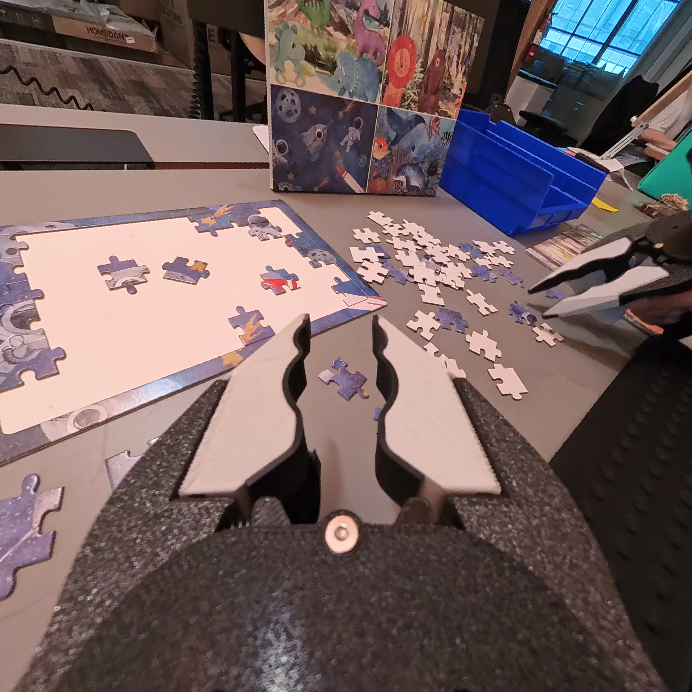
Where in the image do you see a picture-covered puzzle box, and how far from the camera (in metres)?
(359, 93), 0.375 metres

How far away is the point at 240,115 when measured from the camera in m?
1.689

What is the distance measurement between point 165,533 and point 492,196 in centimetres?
59.7

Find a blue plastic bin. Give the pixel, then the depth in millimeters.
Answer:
(517, 176), 452 millimeters

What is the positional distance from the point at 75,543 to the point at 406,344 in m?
0.178

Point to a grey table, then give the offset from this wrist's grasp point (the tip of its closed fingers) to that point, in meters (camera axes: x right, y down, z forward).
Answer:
[209,187], offset (-0.170, -0.183, 0.210)

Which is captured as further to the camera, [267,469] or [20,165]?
[20,165]

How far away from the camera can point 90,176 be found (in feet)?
1.036

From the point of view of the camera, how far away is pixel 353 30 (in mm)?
335

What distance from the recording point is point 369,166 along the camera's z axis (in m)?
0.438

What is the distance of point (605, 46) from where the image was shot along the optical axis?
14.629 ft

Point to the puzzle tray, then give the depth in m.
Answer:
(157,389), 0.190 m

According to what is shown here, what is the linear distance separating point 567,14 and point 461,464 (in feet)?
24.570

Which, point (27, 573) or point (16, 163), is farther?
point (16, 163)

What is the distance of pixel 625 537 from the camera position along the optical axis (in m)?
0.184

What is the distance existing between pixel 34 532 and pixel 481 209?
636 millimetres

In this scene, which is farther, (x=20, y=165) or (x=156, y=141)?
(x=156, y=141)

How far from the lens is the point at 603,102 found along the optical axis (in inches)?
181.20

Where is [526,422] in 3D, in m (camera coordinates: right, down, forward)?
(0.154, 0.066, 0.249)

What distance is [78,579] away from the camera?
0.049 m

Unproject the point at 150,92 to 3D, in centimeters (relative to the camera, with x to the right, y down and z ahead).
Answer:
(-152.2, -197.4, 226.4)
